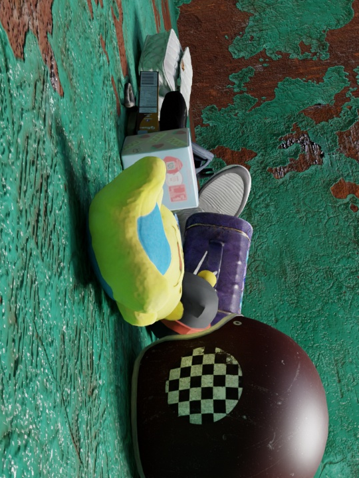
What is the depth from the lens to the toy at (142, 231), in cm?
61.8
